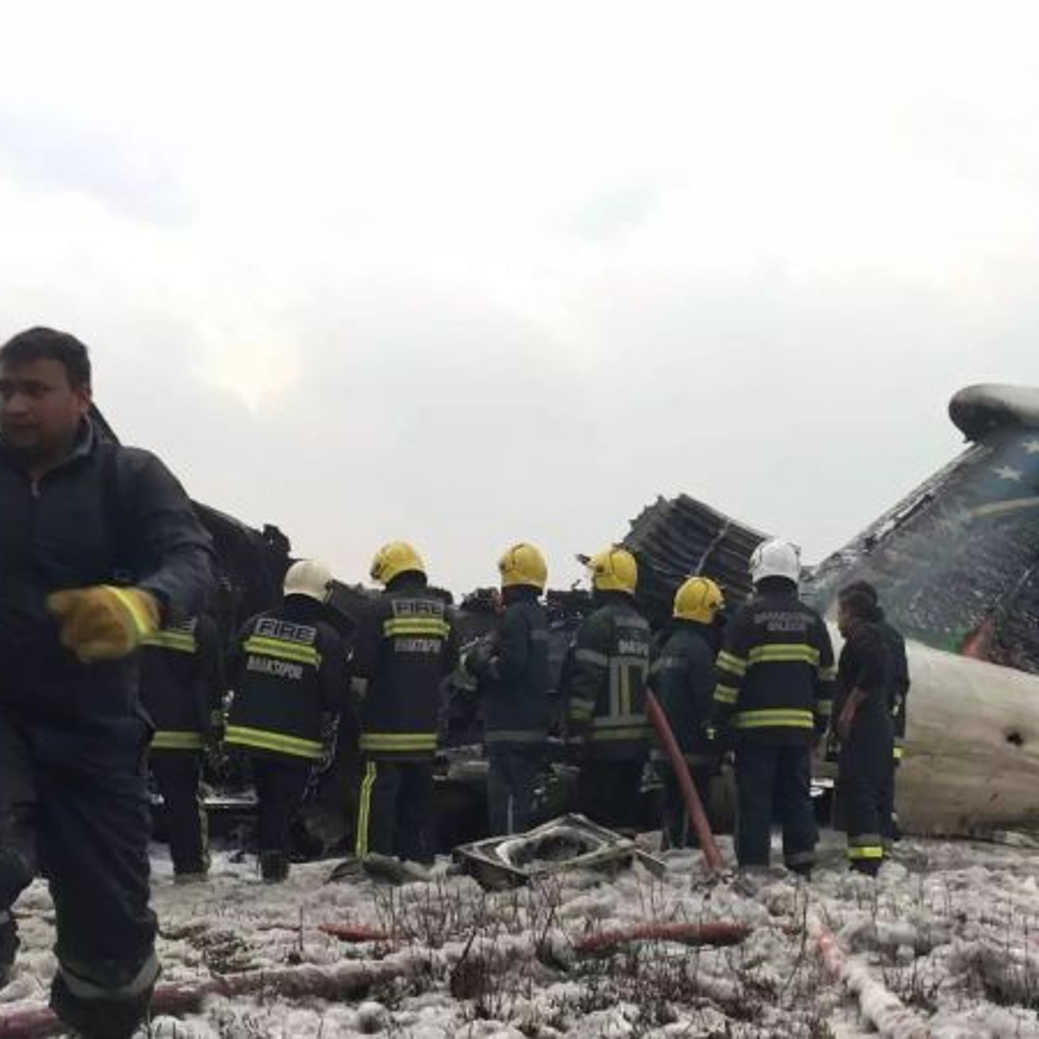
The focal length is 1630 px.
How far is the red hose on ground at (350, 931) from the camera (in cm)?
533.0
